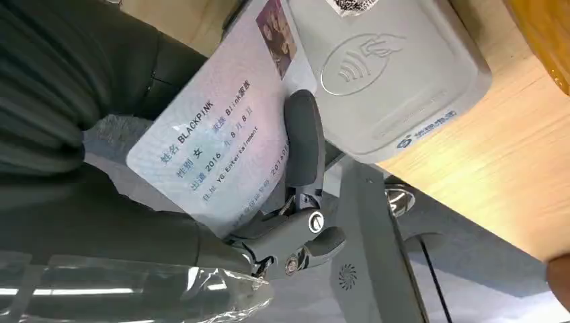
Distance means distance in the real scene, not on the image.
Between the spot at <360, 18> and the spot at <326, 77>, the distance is 3 centimeters.
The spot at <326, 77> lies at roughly 15 centimeters from the camera.
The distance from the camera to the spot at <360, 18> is 13 centimeters.
